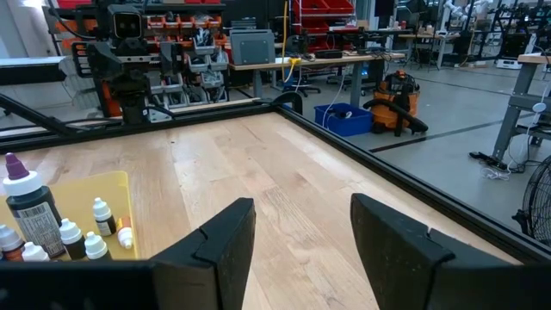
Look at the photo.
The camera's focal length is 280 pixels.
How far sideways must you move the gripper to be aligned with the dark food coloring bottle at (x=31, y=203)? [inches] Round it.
left 10 inches

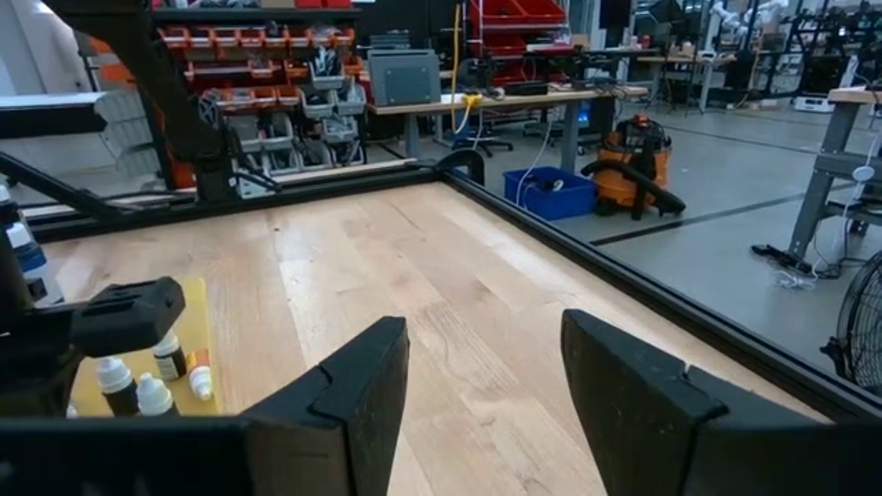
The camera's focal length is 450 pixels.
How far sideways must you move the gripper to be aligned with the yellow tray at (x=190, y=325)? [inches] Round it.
left 8 inches

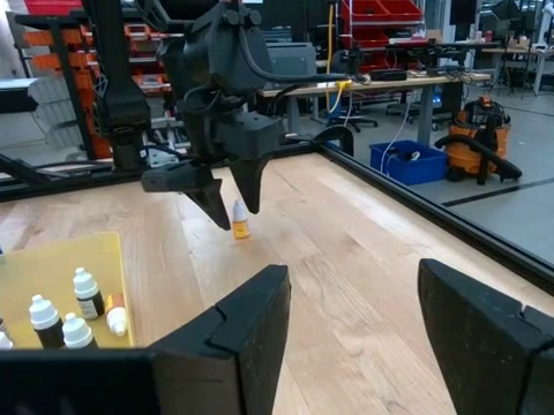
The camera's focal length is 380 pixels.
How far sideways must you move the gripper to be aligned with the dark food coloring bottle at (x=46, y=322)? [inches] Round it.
left 9 inches

